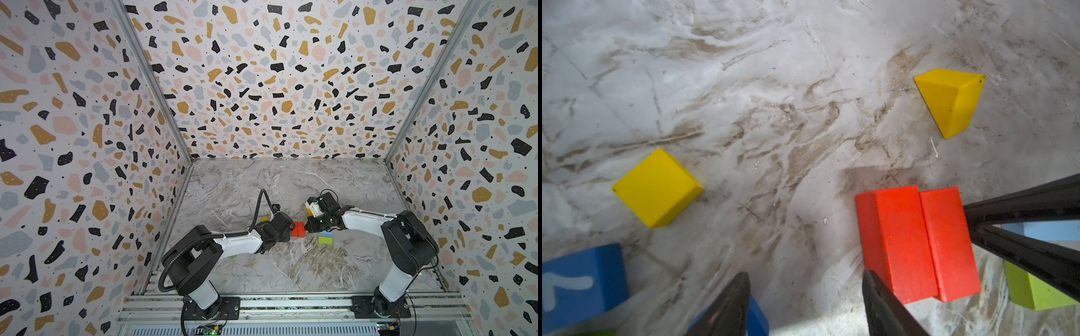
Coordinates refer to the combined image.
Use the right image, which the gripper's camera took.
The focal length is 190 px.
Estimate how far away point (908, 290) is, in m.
0.105
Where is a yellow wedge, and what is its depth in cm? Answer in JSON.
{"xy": [950, 101], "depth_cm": 14.6}
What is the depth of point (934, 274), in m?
0.110
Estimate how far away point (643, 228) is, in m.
0.112
